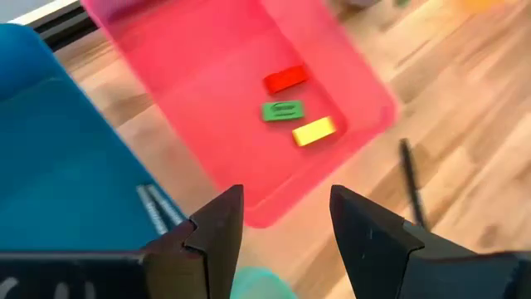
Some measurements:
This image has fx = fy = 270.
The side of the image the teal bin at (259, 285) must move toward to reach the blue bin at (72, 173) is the left.
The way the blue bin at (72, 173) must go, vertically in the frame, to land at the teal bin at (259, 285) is down.
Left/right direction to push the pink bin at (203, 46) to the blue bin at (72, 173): left.
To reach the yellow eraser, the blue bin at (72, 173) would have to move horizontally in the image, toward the right.
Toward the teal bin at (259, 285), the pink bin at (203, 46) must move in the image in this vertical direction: down.
